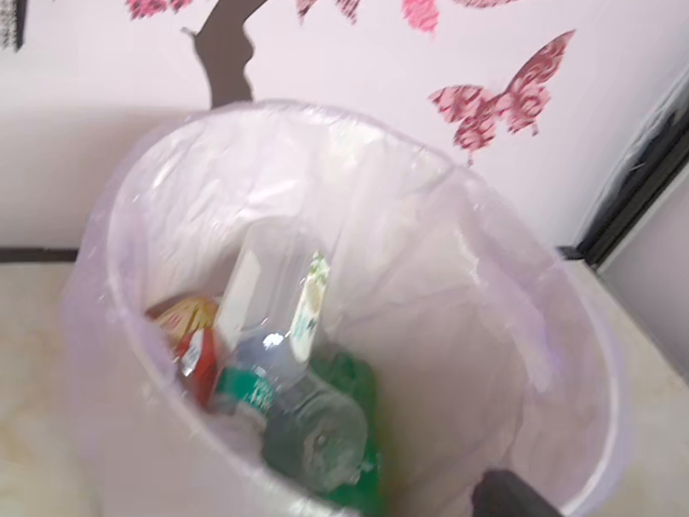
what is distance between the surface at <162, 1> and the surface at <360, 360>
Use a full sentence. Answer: The direct distance between the surface at <162, 1> and the surface at <360, 360> works out to 35 cm.
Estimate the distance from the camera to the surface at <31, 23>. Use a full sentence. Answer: The surface at <31, 23> sits 45 cm from the camera.
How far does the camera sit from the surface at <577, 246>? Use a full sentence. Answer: The surface at <577, 246> sits 102 cm from the camera.
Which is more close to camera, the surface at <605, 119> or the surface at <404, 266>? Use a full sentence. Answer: Weighing the surface at <605, 119> against the surface at <404, 266> for camera distance, the nearer is the surface at <404, 266>.
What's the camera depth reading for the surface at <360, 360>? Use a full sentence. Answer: The surface at <360, 360> is at a depth of 50 cm.
